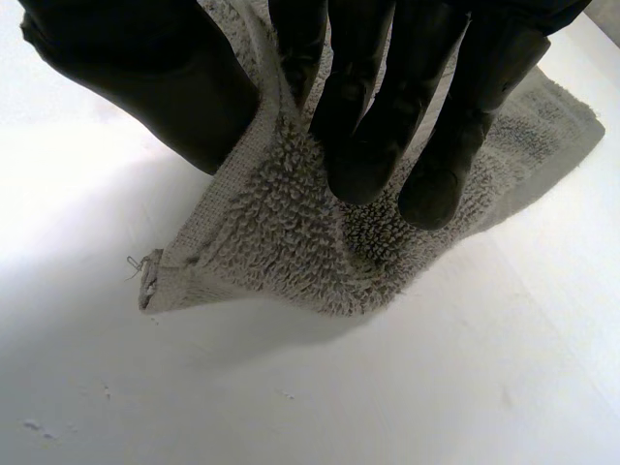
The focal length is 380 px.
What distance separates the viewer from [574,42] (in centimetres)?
51.7

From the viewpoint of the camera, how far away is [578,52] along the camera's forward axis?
50.4cm

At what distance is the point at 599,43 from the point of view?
1.774ft
